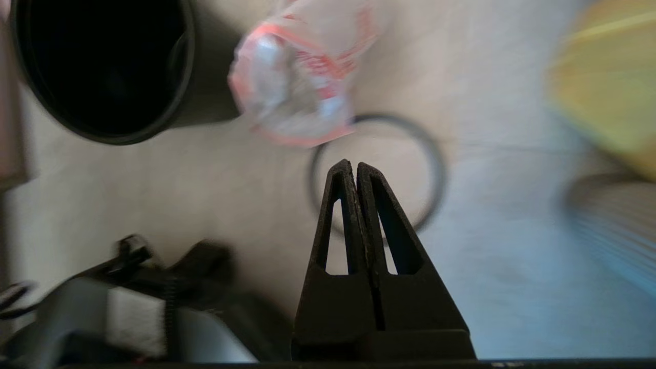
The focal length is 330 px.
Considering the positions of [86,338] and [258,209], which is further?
[258,209]

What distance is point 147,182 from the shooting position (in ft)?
2.378

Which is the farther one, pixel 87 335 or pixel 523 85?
pixel 523 85

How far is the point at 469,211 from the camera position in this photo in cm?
61.4

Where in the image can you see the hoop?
(435,164)

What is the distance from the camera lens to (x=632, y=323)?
59.4 cm

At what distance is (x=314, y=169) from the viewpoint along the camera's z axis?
0.656m

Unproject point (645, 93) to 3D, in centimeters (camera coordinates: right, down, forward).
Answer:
(39.8, -11.7, 40.5)

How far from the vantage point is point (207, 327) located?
45.7 cm

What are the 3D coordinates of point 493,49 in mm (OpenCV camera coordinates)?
(284, -237, 563)

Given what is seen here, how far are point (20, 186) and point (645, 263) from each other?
1199 mm

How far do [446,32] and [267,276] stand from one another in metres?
0.597

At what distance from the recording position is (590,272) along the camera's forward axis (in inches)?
23.36

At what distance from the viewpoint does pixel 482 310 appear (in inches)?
25.06

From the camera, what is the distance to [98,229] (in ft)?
2.500

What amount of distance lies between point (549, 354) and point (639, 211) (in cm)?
37.3

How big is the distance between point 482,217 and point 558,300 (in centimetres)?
21.7

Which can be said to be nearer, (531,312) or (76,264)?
(531,312)
